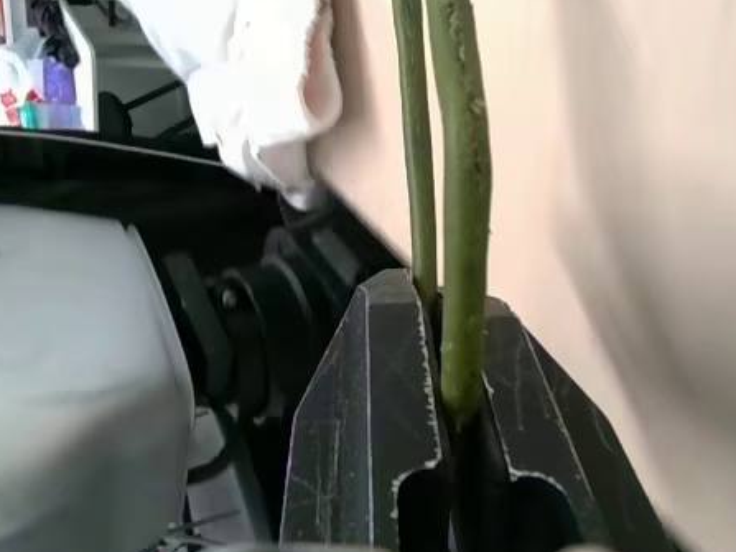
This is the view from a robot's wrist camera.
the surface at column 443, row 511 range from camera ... 61 millimeters
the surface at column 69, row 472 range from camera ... 235 millimeters
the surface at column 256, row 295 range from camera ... 307 millimeters
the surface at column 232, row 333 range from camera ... 300 millimeters
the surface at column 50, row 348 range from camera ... 249 millimeters
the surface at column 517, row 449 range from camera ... 62 millimeters
